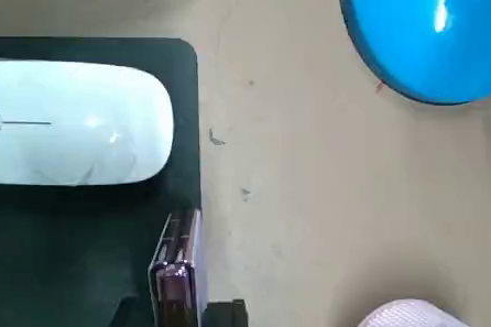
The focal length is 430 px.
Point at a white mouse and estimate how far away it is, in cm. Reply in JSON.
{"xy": [14, 121], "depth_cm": 19.3}
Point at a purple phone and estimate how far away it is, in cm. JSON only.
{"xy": [176, 275], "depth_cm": 12.4}
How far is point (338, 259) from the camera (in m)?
0.256
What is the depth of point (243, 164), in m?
0.239
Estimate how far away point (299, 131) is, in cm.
24.3
